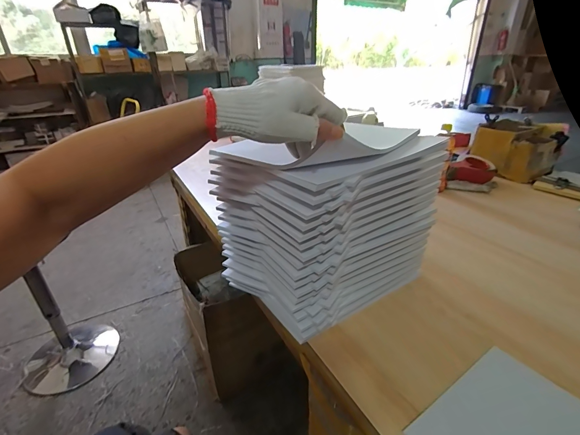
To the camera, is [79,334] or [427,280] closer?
[427,280]

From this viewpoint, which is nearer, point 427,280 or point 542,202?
point 427,280

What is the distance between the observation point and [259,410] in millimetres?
1168

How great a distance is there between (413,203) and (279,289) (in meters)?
0.25

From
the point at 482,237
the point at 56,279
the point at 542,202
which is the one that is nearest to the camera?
the point at 482,237

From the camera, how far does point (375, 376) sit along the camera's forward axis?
407 mm

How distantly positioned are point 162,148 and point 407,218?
1.240 ft

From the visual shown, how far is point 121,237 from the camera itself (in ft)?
7.44

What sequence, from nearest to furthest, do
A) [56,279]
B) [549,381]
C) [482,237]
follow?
[549,381]
[482,237]
[56,279]

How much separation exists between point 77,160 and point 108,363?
1.38 metres

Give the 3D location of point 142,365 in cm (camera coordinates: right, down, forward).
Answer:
(-64.0, 64.4, 134.3)

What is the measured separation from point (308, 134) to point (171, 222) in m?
2.35

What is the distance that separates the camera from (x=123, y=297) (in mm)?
1692

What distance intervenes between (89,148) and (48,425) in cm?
135.6

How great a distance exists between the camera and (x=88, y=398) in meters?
1.21

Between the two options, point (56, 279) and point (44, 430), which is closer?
point (44, 430)

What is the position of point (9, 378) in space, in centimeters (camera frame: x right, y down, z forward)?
(-116.3, 66.7, 128.0)

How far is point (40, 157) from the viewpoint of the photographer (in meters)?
0.28

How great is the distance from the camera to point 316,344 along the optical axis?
18.08 inches

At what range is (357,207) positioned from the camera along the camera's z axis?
15.82 inches

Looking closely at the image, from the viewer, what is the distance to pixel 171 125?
0.29 m

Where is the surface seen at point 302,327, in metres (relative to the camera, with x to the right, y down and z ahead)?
(0.018, 0.160, 0.447)

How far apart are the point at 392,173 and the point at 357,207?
0.07 metres
